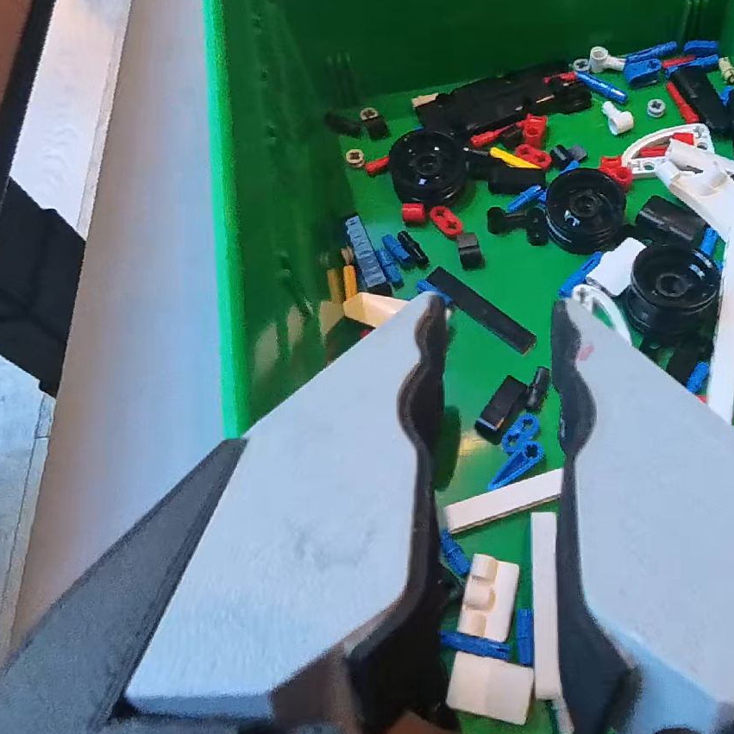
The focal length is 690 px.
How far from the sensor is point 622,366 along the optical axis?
103 mm

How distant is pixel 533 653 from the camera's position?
204mm

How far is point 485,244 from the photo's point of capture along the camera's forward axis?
0.272 metres

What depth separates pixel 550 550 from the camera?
0.212 meters

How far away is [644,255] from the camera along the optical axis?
234 millimetres

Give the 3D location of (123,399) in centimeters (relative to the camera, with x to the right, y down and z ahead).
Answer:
(-8.4, 1.2, 27.5)

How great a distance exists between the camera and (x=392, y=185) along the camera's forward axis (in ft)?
0.957

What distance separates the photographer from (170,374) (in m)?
0.276

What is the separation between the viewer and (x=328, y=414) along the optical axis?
0.102 m

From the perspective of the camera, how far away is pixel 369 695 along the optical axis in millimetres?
71
